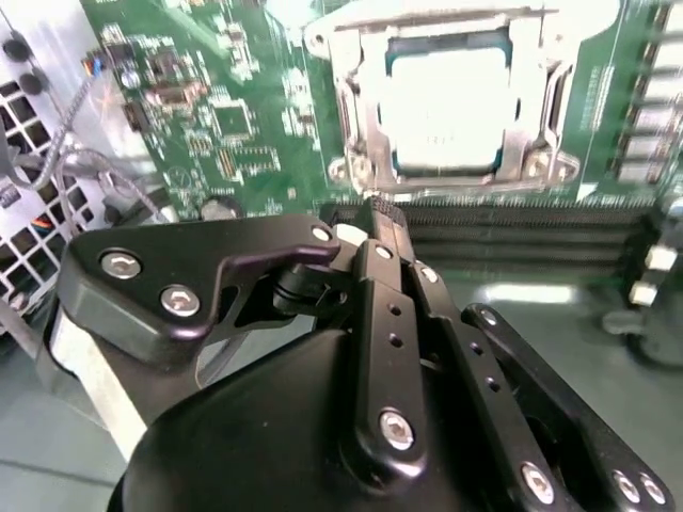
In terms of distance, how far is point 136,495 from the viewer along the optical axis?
0.164 feet

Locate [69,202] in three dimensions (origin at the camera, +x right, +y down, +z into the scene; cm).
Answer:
(-15.3, -2.9, 23.7)

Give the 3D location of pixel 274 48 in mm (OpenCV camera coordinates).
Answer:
(-25, -79, 162)

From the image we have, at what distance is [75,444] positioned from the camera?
0.179 metres

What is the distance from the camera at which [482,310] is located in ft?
0.410

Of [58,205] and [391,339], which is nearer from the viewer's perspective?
[391,339]

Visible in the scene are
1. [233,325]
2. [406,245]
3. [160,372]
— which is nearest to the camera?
[160,372]

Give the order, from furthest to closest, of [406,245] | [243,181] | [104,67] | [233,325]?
1. [243,181]
2. [104,67]
3. [406,245]
4. [233,325]

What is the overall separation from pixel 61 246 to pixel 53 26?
0.112 m

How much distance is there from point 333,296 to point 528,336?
11.8 centimetres

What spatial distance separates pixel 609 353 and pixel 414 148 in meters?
0.121

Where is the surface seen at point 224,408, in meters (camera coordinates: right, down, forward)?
(-0.017, 0.023, 0.063)

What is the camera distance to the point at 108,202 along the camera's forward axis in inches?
10.37

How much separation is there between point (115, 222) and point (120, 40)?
128 mm

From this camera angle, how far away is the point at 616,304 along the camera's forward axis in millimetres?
195

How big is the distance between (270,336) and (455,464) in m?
0.149

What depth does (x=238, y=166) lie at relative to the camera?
7.97 inches

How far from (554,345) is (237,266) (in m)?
0.155

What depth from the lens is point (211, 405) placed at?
0.205ft

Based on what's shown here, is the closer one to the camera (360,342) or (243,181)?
(360,342)

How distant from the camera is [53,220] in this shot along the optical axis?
228 millimetres

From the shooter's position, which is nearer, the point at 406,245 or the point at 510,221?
the point at 406,245

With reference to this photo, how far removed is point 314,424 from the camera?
0.067 metres
